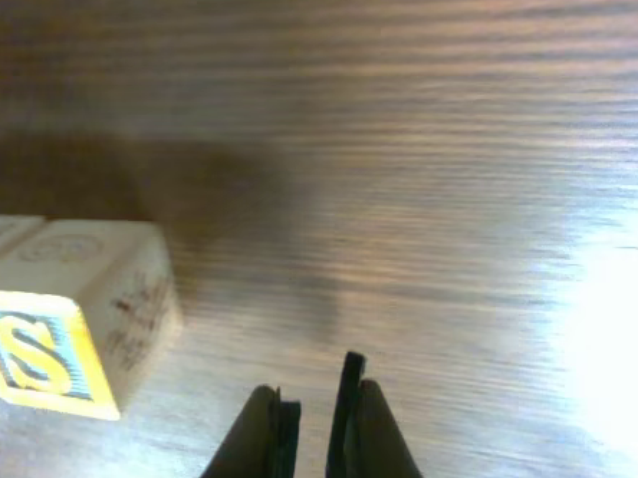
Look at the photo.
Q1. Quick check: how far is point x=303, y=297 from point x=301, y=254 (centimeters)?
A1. 1.2 cm

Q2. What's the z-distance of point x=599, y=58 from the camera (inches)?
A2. 3.1 in

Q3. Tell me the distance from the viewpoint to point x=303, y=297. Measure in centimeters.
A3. 11.0 cm

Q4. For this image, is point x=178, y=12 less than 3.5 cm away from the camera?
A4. nope

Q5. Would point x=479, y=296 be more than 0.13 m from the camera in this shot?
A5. nope

